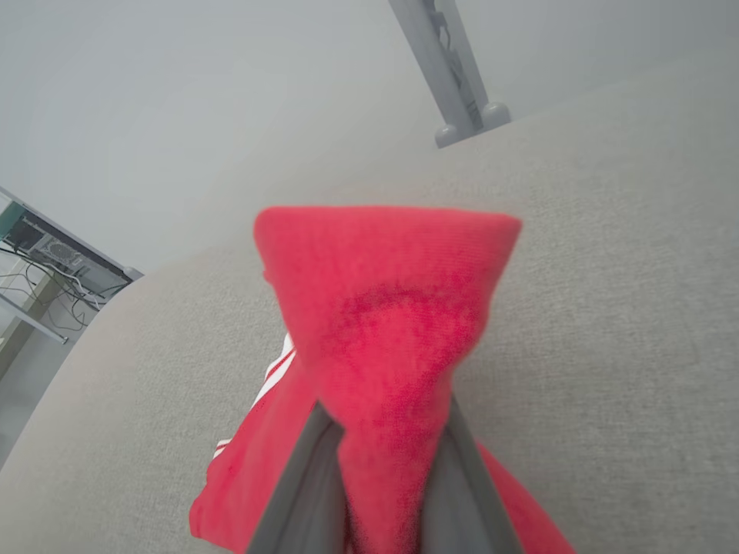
In terms of distance to the camera, between the spot at (229, 213) and the spot at (632, 497) the larger belongs to the spot at (229, 213).
The range from the camera to the spot at (174, 108) is 66.7 cm.
Of the spot at (5, 442) and the spot at (143, 137), the one in front from the camera's view is the spot at (143, 137).
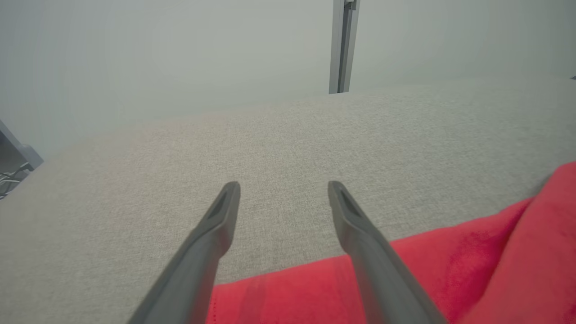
In terms of distance to the camera, between the red cloth @ (450, 270) and the spot at (152, 155) the larger belongs to the spot at (152, 155).
The range from the camera to the spot at (103, 53) is 52.7 cm.
Of the spot at (330, 296) and the spot at (501, 50), the one in front from the camera's view is the spot at (330, 296).
